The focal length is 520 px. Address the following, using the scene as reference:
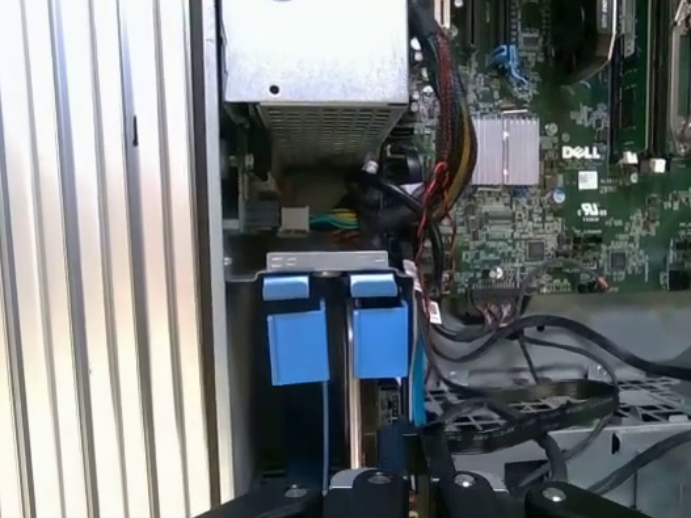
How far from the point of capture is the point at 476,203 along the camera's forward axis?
330 mm

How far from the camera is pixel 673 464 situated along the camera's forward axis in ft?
0.763

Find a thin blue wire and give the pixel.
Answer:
[416, 366]

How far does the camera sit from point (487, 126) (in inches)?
12.67

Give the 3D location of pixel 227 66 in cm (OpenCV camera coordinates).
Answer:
(-3.9, -6.3, 17.5)

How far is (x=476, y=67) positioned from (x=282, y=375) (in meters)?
0.238

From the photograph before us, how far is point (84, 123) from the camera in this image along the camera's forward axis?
1.070 feet

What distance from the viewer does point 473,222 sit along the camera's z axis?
32.8 cm

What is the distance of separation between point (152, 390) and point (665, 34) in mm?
400

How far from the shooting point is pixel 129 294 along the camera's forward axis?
32.9 centimetres

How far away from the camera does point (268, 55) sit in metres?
0.176

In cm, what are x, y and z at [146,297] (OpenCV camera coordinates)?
(-12.5, 2.4, 33.0)

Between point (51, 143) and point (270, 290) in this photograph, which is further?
point (51, 143)

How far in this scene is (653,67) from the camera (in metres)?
0.328

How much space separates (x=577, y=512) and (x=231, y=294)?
0.432 feet

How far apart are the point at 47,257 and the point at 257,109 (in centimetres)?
21.2

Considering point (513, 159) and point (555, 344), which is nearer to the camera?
point (513, 159)

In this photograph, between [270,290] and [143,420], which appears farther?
[143,420]
